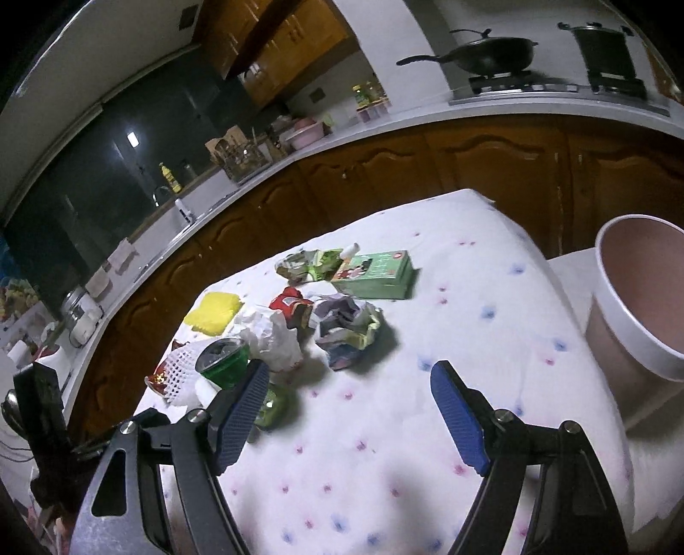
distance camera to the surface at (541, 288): 0.20 m
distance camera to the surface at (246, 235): 1.35 m
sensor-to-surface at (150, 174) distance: 1.37 m
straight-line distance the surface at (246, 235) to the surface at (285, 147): 0.83 m
